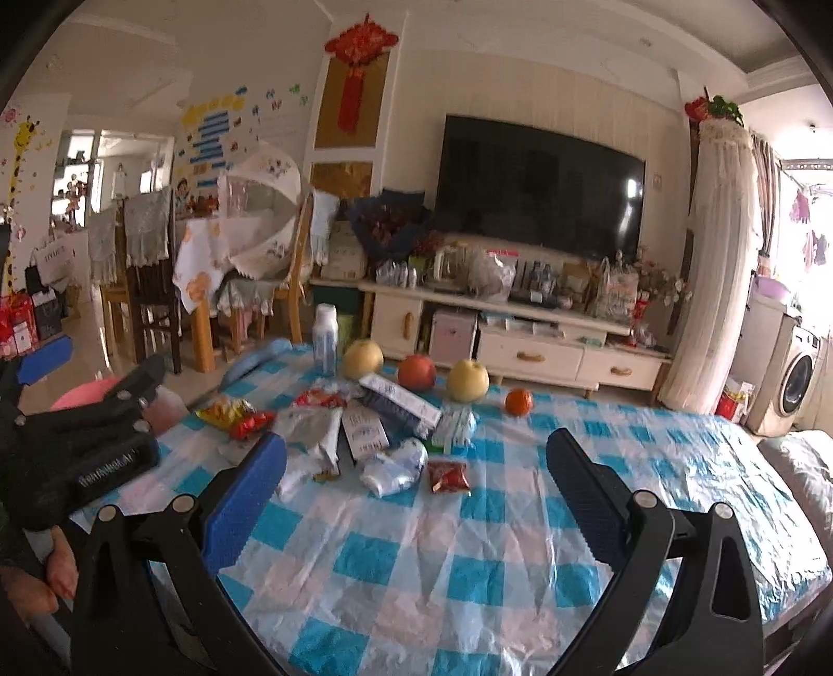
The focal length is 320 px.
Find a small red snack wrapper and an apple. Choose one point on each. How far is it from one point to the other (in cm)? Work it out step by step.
Small red snack wrapper: pixel (446, 475), depth ≈ 36.1 cm
Apple: pixel (467, 384), depth ≈ 56.4 cm
Difference across the image ≈ 10.1 cm
Depth difference = 56.4 - 36.1 = 20.3 cm
Distance = sqrt(difference across the image^2 + depth difference^2) = sqrt(10.1^2 + 20.3^2) = 22.7 cm
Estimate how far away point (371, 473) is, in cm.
35.5
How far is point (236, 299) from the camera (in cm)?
149.7
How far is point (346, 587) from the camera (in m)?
0.225
